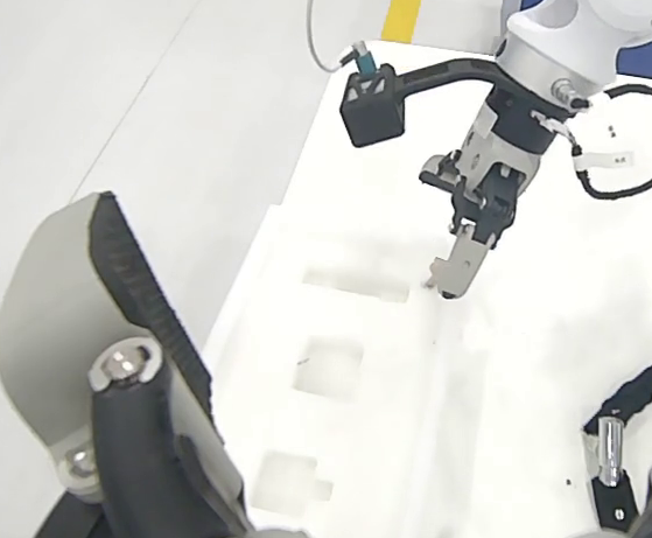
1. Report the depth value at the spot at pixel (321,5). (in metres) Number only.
1.81
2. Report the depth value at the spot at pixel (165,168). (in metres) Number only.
1.47
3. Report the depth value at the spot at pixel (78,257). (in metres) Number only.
0.10
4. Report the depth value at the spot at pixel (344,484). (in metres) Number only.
0.43
